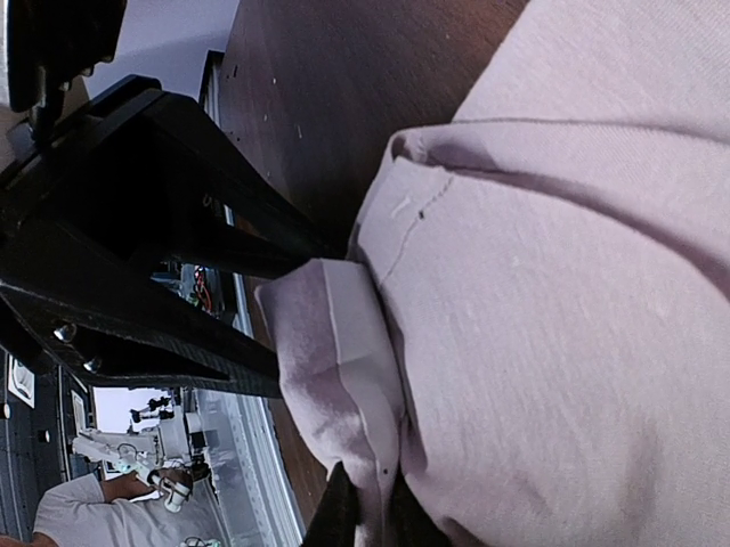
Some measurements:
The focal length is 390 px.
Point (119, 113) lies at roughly 0.10 m from the camera.
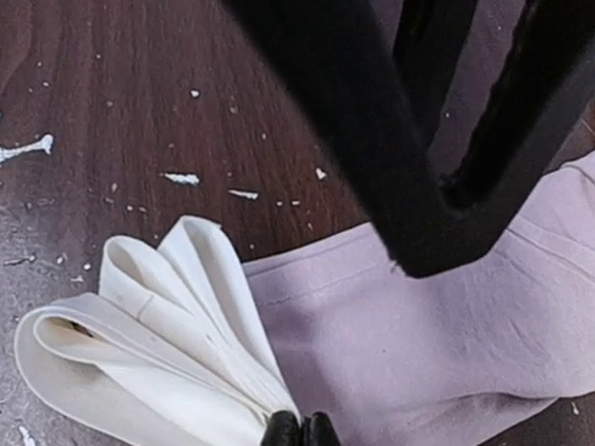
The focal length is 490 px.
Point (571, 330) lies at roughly 0.17 m from the camera.
